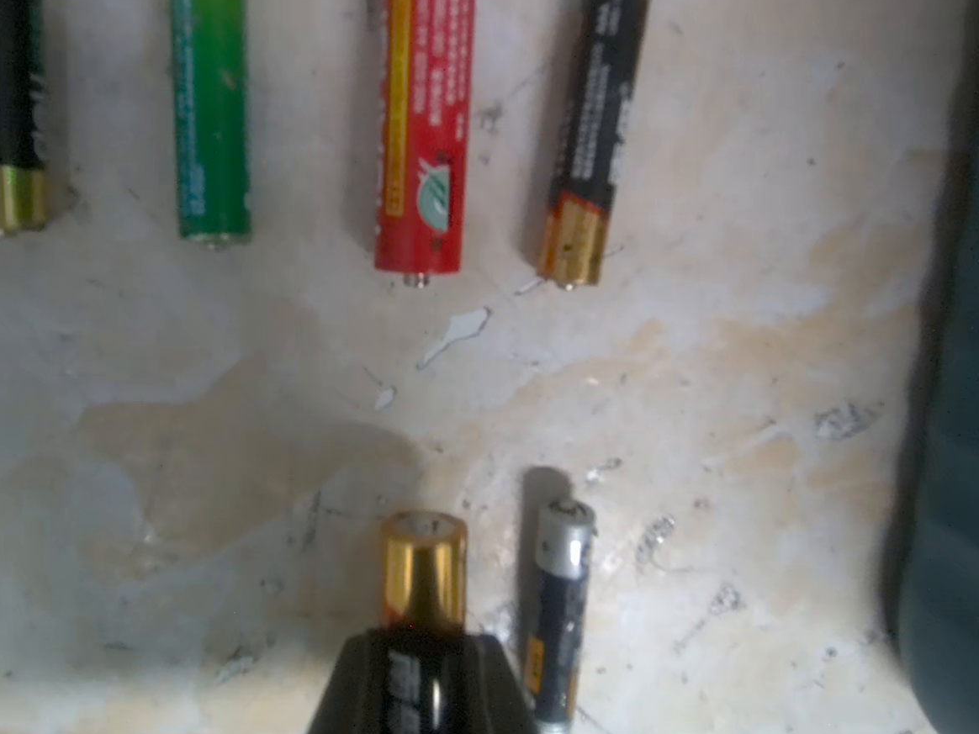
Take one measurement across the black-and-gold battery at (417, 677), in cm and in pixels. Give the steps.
Physical size ≈ 1.1 cm
Edge pixels: (386, 677), (459, 678)
Apparent size = sqrt((459 - 386)^2 + (678 - 677)^2) = 73 px
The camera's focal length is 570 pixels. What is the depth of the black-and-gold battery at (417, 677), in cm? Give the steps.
Distance = focal length * physical size / apparent size = 570 * 1.1 / 73 = 8.6 cm
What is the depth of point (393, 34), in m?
0.077
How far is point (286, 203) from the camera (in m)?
0.089
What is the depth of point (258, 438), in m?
0.095
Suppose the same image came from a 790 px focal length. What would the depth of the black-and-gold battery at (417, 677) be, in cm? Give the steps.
Distance = focal length * physical size / apparent size = 790 * 1.1 / 73 = 11.9 cm
